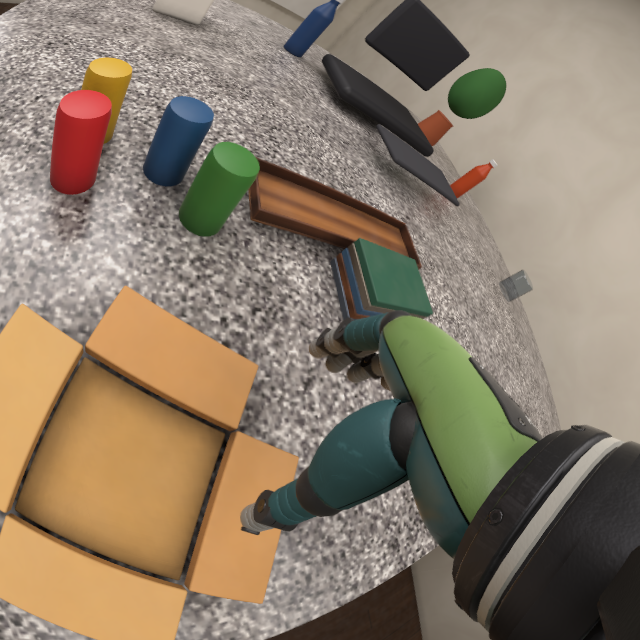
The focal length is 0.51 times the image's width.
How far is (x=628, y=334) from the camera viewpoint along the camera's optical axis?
0.898m

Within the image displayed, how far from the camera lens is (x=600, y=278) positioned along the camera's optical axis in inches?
39.78

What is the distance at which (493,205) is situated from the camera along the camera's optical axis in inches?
56.59

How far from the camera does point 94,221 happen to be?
0.817 feet

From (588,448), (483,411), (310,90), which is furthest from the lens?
(310,90)

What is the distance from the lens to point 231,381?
0.251 meters

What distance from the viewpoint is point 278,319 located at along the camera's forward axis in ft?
1.126

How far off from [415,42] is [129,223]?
982 millimetres

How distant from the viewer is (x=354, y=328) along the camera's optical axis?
0.169 m

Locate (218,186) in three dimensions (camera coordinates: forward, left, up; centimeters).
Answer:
(26.7, 9.0, 11.9)

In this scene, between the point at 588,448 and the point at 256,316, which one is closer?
the point at 588,448

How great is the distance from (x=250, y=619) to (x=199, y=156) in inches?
19.67

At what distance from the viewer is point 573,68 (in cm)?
99.3

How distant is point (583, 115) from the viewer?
39.67 inches

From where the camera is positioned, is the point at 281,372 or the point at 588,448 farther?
the point at 281,372

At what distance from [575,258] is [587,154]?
0.520 m

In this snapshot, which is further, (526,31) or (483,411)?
(526,31)

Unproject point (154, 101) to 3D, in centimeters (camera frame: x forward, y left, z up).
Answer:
(35.4, 23.5, 31.0)

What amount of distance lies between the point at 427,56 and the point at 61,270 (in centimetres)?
110.2

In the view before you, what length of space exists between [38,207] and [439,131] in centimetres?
136.0

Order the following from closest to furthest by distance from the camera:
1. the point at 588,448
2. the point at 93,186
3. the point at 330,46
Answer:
1. the point at 588,448
2. the point at 93,186
3. the point at 330,46

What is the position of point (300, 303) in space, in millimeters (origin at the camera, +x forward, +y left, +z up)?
(372, 22, 19)

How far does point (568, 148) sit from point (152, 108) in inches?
66.16
